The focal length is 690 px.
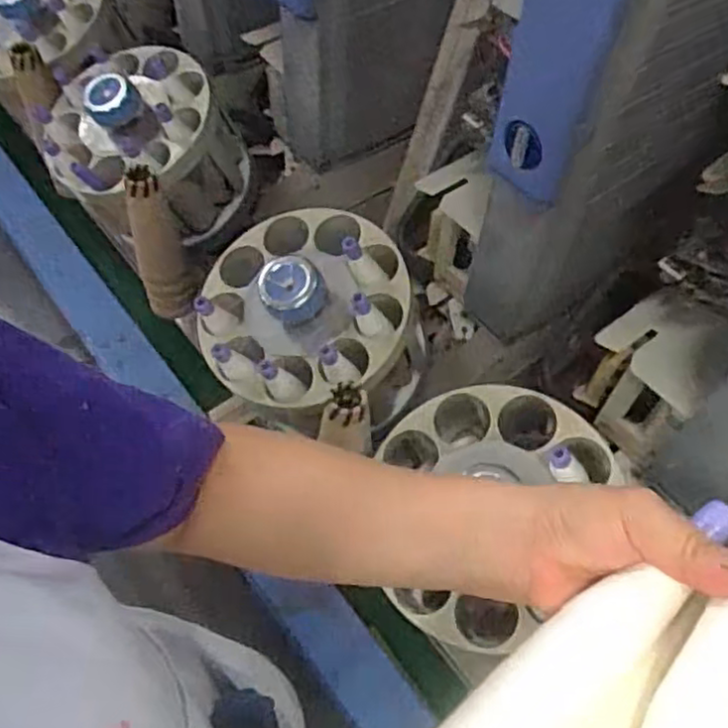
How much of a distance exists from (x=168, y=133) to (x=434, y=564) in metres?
0.827

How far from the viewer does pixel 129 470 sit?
33.6 centimetres

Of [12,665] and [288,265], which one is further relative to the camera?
[288,265]

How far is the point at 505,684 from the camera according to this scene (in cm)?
30.6

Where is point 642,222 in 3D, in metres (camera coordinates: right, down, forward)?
(0.332, -0.169, 0.822)

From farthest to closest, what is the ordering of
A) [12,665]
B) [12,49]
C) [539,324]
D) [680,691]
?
[12,49] → [539,324] → [680,691] → [12,665]

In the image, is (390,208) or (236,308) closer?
(236,308)

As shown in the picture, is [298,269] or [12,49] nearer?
[298,269]

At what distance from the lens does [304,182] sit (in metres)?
1.183

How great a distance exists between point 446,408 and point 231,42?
0.839 meters

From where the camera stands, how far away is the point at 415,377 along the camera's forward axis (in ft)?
2.998

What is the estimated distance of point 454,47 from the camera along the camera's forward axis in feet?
3.293

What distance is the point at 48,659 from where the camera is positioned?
0.251 meters

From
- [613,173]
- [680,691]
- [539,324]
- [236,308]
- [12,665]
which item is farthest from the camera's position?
[539,324]

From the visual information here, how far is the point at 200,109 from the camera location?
3.289 ft

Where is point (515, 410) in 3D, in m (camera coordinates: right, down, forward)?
(0.156, 0.047, 0.709)

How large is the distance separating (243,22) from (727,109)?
79.4 centimetres

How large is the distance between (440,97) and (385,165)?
0.158 m

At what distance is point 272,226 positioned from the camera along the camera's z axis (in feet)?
2.842

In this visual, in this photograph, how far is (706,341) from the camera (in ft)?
2.539

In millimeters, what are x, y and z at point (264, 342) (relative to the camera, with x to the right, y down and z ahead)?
(-115, -25, 795)

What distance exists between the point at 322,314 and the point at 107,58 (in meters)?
0.651

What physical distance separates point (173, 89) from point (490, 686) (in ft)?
3.150
